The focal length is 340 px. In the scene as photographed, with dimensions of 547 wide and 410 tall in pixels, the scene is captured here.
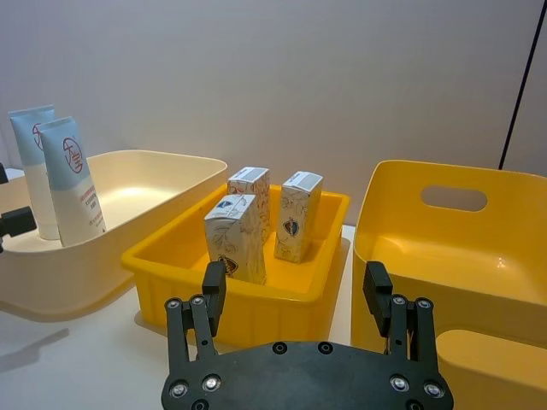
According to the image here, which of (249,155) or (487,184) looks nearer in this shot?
(487,184)

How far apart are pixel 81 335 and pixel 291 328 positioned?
19.7 centimetres

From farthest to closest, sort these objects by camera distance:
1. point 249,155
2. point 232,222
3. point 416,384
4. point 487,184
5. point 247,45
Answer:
point 249,155
point 247,45
point 487,184
point 232,222
point 416,384

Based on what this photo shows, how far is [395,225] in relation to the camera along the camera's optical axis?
478 millimetres

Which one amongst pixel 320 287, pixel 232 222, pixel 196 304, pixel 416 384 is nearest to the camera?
pixel 416 384

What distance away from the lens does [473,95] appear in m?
0.42

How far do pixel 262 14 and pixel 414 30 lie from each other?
0.675ft

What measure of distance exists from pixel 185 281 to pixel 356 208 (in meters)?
0.33

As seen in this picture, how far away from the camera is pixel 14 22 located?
0.63 metres

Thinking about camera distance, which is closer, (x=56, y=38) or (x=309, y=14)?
(x=309, y=14)

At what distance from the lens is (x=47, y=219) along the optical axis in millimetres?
449

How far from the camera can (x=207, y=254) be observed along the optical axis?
0.43m

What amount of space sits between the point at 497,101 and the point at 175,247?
0.42 m

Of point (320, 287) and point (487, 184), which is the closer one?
point (320, 287)

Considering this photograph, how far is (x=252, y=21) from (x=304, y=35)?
8.1 centimetres

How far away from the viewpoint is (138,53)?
565 mm

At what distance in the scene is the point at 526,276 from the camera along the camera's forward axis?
389 mm

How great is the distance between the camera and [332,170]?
1.694ft

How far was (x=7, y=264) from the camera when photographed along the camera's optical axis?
294mm

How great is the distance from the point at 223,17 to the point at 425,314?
49.6 cm

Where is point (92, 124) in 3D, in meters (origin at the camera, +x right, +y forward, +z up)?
(-0.360, 0.660, 0.160)

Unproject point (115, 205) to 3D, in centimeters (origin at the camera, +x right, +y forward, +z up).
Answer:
(-27.6, 58.1, -0.1)

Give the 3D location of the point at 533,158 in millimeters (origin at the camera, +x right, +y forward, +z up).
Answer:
(324, 417, 59)
